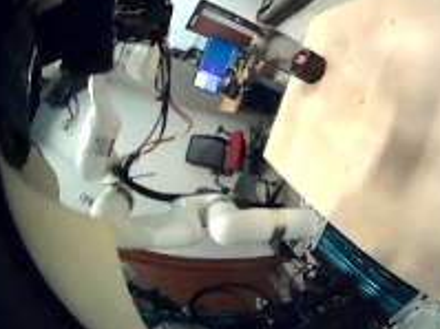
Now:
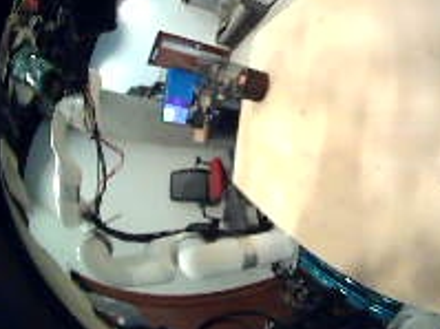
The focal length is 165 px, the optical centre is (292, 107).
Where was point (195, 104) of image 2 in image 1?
[230, 75]
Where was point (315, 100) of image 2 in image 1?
[374, 94]
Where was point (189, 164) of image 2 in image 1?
[210, 131]
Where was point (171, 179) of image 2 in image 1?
[190, 143]
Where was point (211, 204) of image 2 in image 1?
[224, 172]
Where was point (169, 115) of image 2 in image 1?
[200, 81]
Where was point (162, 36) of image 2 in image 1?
[204, 4]
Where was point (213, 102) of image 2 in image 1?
[251, 76]
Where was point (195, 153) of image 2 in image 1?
[218, 121]
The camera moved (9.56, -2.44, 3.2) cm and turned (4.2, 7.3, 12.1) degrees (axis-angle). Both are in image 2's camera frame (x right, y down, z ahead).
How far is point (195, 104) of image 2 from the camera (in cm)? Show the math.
In image 1: (230, 75)
Lens distortion: too large to triangulate
Estimated depth ≈ 181.0 cm
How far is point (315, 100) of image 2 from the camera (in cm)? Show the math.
In image 1: (374, 94)
Lens distortion: too large to triangulate
Estimated depth ≈ 38.9 cm
